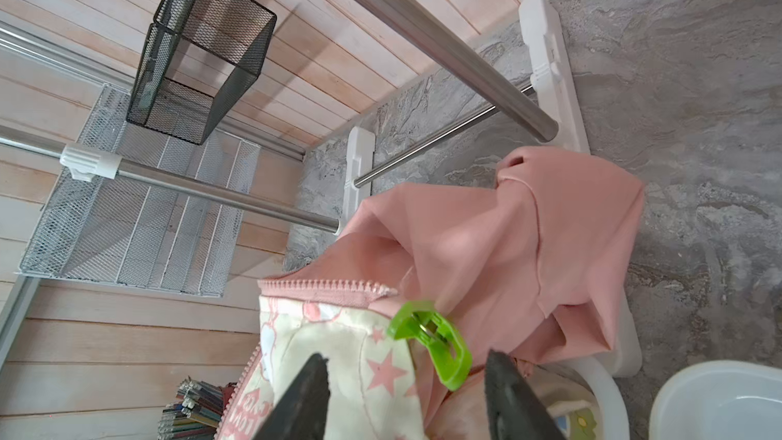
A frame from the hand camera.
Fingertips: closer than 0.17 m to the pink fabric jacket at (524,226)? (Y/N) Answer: Y
